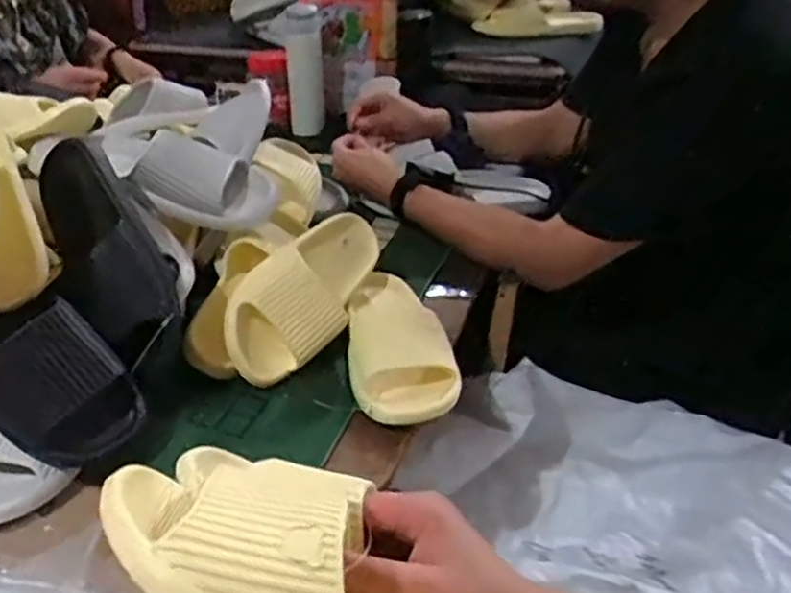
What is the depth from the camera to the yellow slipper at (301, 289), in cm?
78.8
